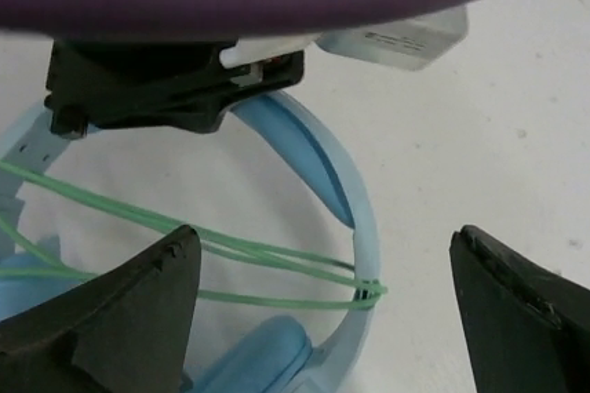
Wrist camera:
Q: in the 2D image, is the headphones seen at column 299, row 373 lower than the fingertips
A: Yes.
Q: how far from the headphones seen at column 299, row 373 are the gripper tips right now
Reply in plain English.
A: The gap from the gripper tips to the headphones seen at column 299, row 373 is around 10.2 centimeters.
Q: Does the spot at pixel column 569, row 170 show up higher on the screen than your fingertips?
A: Yes.
